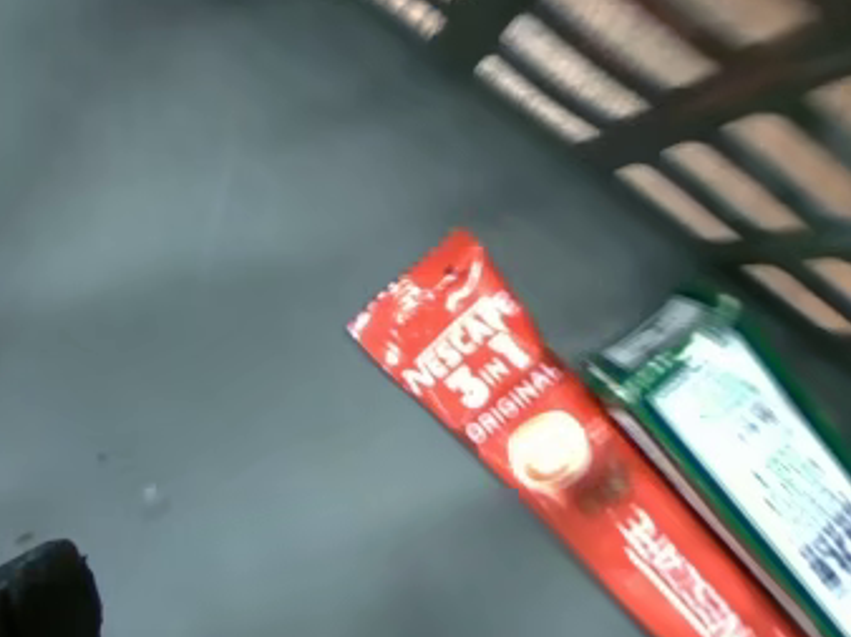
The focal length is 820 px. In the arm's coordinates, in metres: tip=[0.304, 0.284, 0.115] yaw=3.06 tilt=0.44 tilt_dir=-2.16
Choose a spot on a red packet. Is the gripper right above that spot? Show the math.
Red packet: at (449, 333)
Going straight down, the gripper lands at: (426, 418)
Offset right in the picture ~ 0.005 m
Offset up in the picture ~ 0.020 m
Picture right, in the arm's axes = (cos(yaw), sin(yaw)) = (cos(3.06), sin(3.06)) = (-0.997, 0.082)
Picture up, in the arm's axes = (-sin(yaw), cos(yaw)) = (-0.082, -0.997)
Move = offset right * picture right + offset up * picture up = 0.005 * (-0.997, 0.082) + 0.020 * (-0.082, -0.997) = (-0.007, -0.020) m
Goal = tip + move = (0.304, 0.284) + (-0.007, -0.020) = (0.297, 0.264) m
Length of the move = sqrt((-0.007)**2 + (-0.020)**2) = 0.021 m
Lined up (within 0.02 m)? 0.021 >= 0.02, so no
